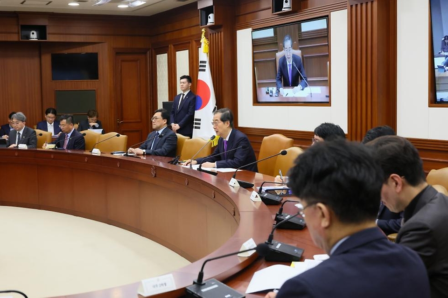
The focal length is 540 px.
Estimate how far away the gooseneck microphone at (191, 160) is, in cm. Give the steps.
Edge pixels: (218, 135), (189, 165)
Real span across the view ≈ 39.6 cm
Apparent span = √((218 − 189)² + (165 − 135)²) = 42 px
Depth = focal length × real span / apparent span = 540 × 39.6 / 42 = 509.1 cm
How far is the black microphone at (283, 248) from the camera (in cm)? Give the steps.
Edge pixels: (289, 215), (289, 262)
Real span across the view ≈ 17.7 cm
Apparent span = 262 − 215 = 47 px
Depth = focal length × real span / apparent span = 540 × 17.7 / 47 = 203.4 cm
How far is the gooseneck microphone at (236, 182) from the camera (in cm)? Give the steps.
Edge pixels: (232, 175), (286, 154)
Real span across the view ≈ 39.2 cm
Apparent span = √((286 − 232)² + (175 − 154)²) = 58 px
Depth = focal length × real span / apparent span = 540 × 39.2 / 58 = 365.0 cm
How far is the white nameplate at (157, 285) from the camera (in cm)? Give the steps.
Edge pixels: (137, 291), (175, 282)
Real span across the view ≈ 11.7 cm
Apparent span = √((175 − 137)² + (291 − 282)²) = 39 px
Depth = focal length × real span / apparent span = 540 × 11.7 / 39 = 162.0 cm
